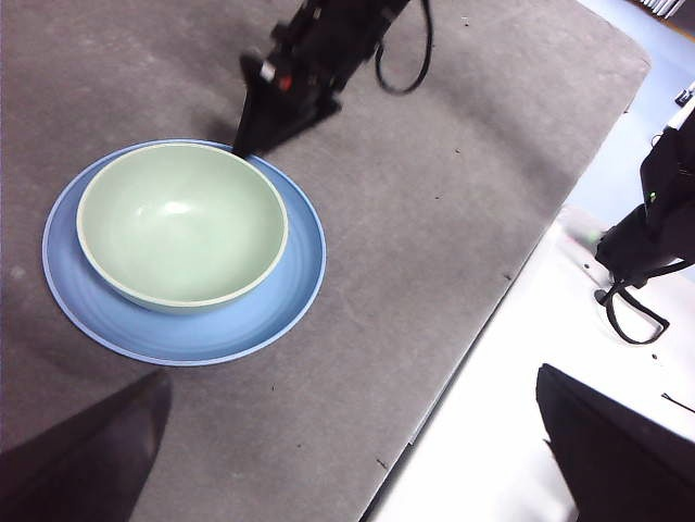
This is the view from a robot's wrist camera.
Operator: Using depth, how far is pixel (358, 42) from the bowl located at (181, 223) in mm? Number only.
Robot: 198
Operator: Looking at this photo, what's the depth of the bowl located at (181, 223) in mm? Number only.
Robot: 400
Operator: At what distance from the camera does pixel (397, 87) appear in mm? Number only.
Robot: 586
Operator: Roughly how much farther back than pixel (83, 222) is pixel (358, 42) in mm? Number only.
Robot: 54
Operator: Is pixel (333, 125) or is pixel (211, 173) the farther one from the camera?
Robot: pixel (333, 125)
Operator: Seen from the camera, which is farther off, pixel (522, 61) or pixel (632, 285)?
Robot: pixel (522, 61)
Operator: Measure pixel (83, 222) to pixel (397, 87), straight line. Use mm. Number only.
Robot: 393
